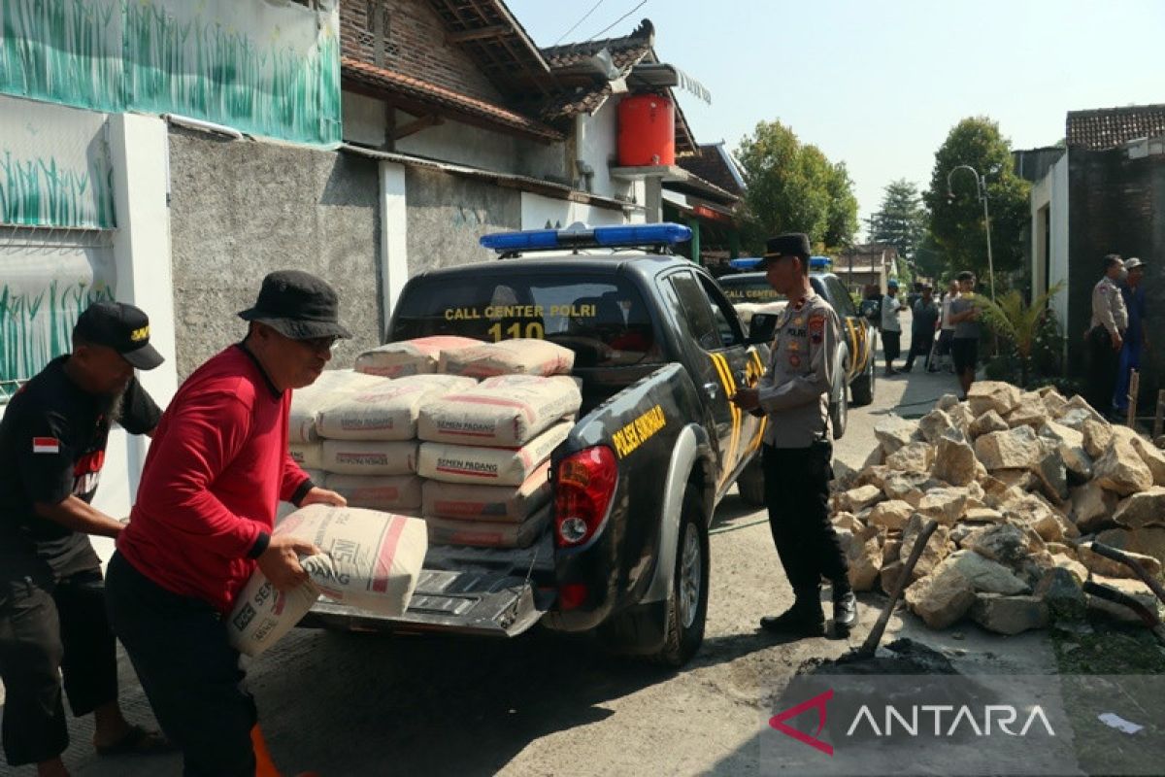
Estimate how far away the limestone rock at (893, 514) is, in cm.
568.0
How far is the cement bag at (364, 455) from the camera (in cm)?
388.1
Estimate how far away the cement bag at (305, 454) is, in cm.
399.6
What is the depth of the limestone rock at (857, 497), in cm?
629.7
